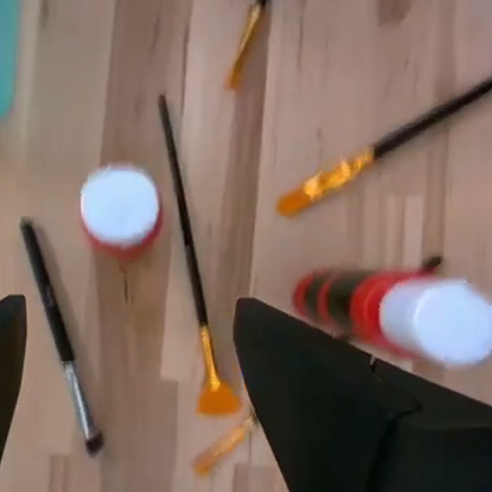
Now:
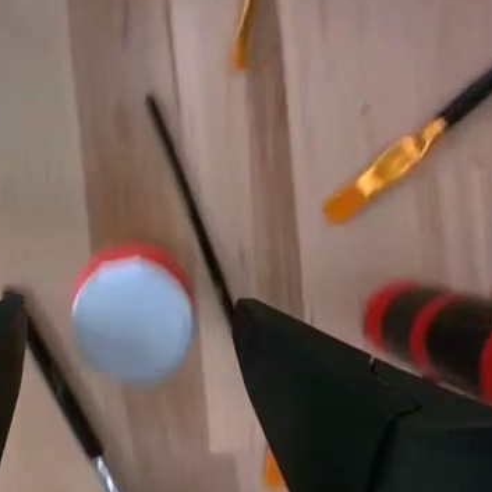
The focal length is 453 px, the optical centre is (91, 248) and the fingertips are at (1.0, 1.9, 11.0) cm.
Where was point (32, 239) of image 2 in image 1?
[52, 186]
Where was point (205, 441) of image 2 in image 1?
[158, 365]
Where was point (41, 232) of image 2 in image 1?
[60, 181]
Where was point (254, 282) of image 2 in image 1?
[216, 249]
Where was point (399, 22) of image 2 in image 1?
[353, 75]
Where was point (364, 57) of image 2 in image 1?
[324, 96]
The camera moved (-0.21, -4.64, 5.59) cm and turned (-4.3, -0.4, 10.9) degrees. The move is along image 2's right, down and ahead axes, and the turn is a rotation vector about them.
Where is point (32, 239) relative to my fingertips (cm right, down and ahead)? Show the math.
Same point in image 1: (52, 186)
Lens distortion: small
With the camera's turn undone = (52, 186) rotated by (4.3, 0.4, -10.9) degrees = (40, 160)
Shift in y = 160 - 239 = -79 px
Pixels from centre = 160 - 248 = -88 px
Depth = (focal length * move down - pixels from centre * move ahead) / shift = (453 * (-4.64) - (-88) * 5.59) / (-79) = (-2101.92 - (-491.92)) / (-79) = -1610 / (-79) = 20.4 cm
Right of the camera = (x - centre x) * depth / focal length = (32 - 91) * 20.4 / 453 = -2.7 cm
Down from the camera = (y - centre y) * depth / focal length = (239 - 248) * 20.4 / 453 = -0.4 cm
From the fingertips = (right, down, depth) - fingertips = (-2.7, -0.4, 20.4) - (1.0, 1.9, 11.0) = (-3.7, -2.3, 9.4) cm
Between the fingers? no
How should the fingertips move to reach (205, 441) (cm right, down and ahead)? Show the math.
Same point in image 1: (158, 365)
Lens distortion: small
With the camera's turn undone = (158, 365) rotated by (4.3, 0.4, -10.9) degrees = (178, 315)
Shift in y = 315 - 441 = -126 px
Pixels from centre = 315 - 248 = 67 px
Depth = (focal length * move down - pixels from centre * move ahead) / shift = (453 * (-4.64) - 67 * 5.59) / (-126) = (-2101.92 - 374.53) / (-126) = -2476.45 / (-126) = 19.7 cm
Right of the camera = (x - centre x) * depth / focal length = (205 - 91) * 19.7 / 453 = 5.0 cm
Down from the camera = (y - centre y) * depth / focal length = (441 - 248) * 19.7 / 453 = 8.4 cm
From the fingertips = (right, down, depth) - fingertips = (5.0, 8.4, 19.7) - (1.0, 1.9, 11.0) = (4.0, 6.5, 8.7) cm
Between the fingers? no
